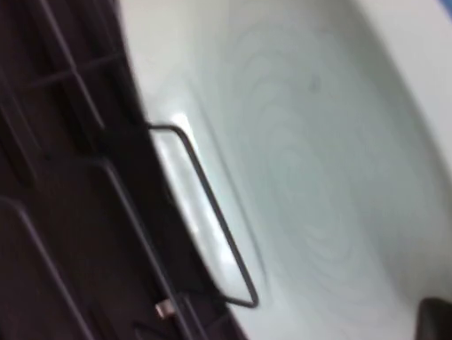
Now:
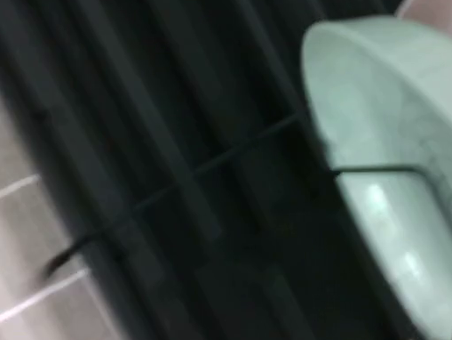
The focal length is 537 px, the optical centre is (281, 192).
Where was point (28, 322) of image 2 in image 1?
out of view
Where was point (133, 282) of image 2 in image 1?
out of view
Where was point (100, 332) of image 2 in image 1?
out of view
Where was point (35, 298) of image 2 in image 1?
out of view
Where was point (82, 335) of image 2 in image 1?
out of view
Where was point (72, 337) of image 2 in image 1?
out of view
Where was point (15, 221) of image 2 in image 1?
out of view
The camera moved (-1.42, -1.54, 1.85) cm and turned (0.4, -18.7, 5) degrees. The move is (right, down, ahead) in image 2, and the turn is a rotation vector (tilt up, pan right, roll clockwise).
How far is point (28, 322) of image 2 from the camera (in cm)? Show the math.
Same point in image 1: out of view, so can't triangulate
Estimated depth ≈ 24.6 cm
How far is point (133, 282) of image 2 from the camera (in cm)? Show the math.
Same point in image 1: out of view, so can't triangulate
Estimated depth ≈ 25.7 cm
